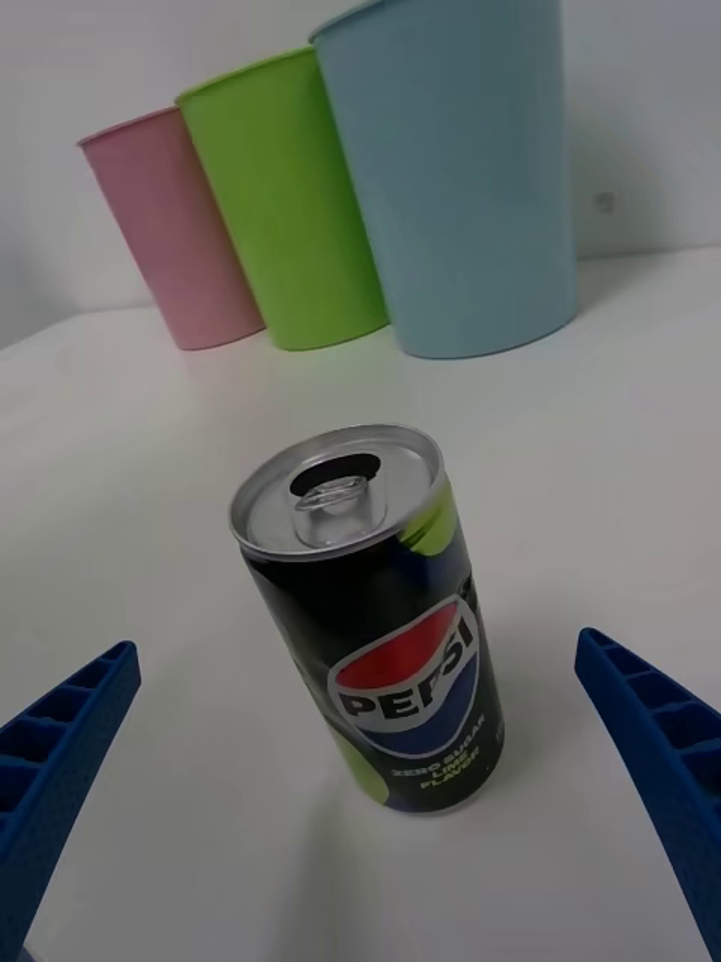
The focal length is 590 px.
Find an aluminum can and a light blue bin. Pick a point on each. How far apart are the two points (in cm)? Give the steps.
Aluminum can: pixel (371, 608), depth ≈ 12.5 cm
Light blue bin: pixel (449, 175), depth ≈ 36.7 cm
Difference in the image plane ≈ 22.7 cm
Depth difference = 36.7 - 12.5 = 24.2 cm
Straight-line distance = √(difference in the image plane² + depth difference²) = √(22.7² + 24.2²) = 33.2 cm
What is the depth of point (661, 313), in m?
0.408
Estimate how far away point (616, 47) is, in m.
0.454
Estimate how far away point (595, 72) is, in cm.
47.0
